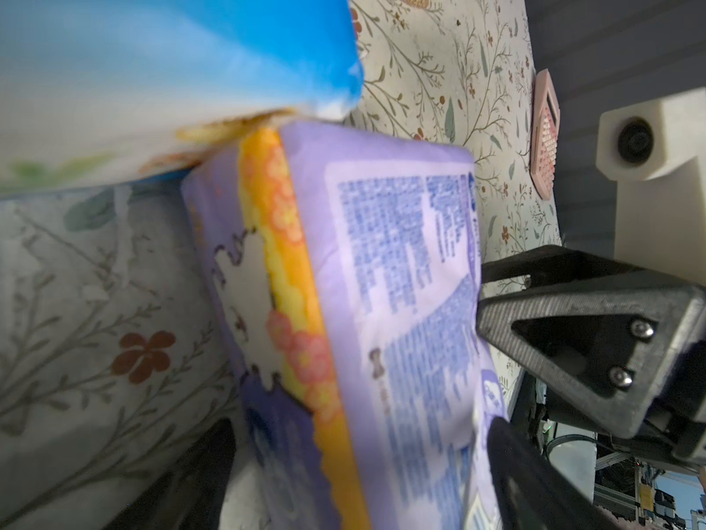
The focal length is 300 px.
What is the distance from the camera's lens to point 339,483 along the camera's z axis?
0.07m

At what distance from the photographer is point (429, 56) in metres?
0.20

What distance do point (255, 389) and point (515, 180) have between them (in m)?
0.35

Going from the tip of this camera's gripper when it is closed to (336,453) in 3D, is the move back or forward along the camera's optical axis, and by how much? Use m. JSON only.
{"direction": "back", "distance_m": 0.029}

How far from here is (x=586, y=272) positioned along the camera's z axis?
0.15m

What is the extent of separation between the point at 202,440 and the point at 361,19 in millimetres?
187

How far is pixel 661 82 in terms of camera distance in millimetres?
383

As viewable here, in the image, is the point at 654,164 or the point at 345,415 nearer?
the point at 345,415

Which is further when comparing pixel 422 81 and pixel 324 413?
pixel 422 81

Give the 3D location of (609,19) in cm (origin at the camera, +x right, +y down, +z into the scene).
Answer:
(34.2, -30.6, 38.7)

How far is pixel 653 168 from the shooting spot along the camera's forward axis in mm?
123

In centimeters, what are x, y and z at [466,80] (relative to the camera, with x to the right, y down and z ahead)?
(9.7, -14.6, 25.0)

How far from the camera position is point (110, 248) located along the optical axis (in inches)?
3.11

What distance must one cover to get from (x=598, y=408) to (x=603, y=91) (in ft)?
1.64

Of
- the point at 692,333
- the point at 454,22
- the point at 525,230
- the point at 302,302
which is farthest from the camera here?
the point at 525,230

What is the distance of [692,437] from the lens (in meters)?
0.11

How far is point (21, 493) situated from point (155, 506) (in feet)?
0.10

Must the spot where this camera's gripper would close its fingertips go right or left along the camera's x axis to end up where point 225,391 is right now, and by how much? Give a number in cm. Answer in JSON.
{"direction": "left", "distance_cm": 4.4}

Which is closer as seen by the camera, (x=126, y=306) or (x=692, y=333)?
(x=126, y=306)

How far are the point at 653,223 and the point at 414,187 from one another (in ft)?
0.45

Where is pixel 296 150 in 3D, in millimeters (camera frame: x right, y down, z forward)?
(-11, -20, 57)

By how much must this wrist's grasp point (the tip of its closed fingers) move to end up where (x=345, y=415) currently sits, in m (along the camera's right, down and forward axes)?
(-0.004, -0.019, -0.030)

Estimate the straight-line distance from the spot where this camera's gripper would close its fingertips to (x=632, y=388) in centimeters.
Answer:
10.5

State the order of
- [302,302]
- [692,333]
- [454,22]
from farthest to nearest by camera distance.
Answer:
[454,22]
[692,333]
[302,302]

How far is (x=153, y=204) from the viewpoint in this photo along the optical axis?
8.6 centimetres

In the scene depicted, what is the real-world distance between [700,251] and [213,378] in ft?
0.64

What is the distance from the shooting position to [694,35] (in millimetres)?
350
